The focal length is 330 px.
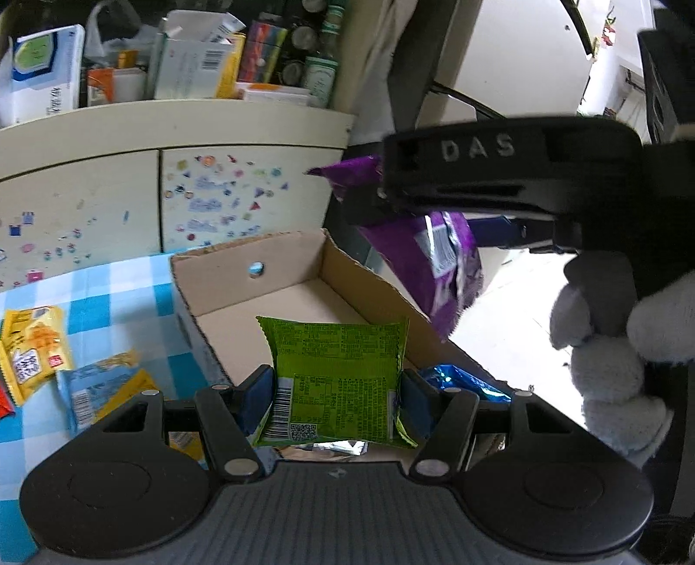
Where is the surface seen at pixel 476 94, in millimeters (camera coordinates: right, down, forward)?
(204, -301, 374)

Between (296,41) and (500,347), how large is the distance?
3.082 ft

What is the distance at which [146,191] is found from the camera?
1.063 ft

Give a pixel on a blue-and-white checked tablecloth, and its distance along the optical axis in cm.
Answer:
(113, 287), 32.0 cm

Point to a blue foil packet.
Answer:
[461, 382]

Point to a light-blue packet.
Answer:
(104, 387)

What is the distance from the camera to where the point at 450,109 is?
0.376m

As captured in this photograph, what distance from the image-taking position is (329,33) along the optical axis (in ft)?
1.157

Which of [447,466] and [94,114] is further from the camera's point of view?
[94,114]

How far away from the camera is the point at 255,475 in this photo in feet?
0.194

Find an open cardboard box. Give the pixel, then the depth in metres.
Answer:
[243, 254], 0.317 metres

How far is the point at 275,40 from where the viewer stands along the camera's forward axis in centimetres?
34.2

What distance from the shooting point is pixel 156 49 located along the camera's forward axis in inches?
9.11

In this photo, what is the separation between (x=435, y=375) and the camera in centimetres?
23.2

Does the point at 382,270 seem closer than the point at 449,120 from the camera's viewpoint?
No

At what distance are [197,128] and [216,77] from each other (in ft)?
0.216

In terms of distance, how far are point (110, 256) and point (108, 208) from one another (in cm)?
6.8

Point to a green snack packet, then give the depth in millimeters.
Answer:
(336, 373), 147 millimeters

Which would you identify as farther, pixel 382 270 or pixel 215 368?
pixel 382 270

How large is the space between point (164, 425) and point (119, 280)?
337 mm

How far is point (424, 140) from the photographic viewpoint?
0.081 m

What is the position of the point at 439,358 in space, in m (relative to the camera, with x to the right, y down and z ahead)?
(0.101, 0.060, 0.309)
